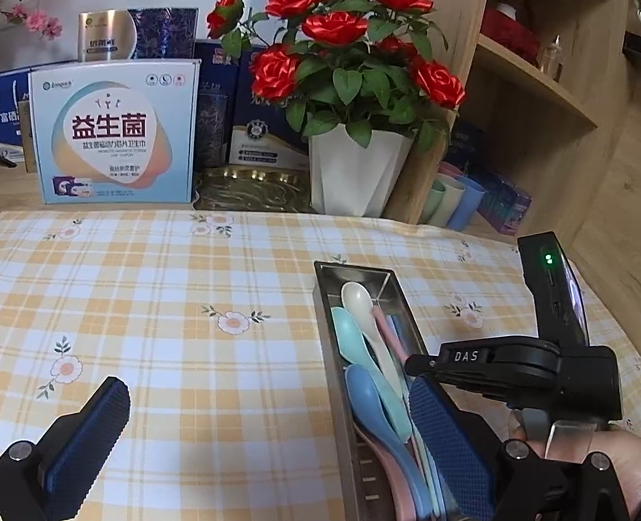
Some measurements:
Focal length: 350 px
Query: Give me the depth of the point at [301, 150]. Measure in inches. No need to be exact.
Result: 29 inches
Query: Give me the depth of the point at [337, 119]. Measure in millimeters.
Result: 433 millimeters
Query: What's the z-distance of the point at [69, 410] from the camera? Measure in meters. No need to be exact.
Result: 0.20 meters
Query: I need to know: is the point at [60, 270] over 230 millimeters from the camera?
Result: yep
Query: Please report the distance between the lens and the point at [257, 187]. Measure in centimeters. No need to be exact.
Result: 64 centimeters
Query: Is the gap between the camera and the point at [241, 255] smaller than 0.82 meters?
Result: yep
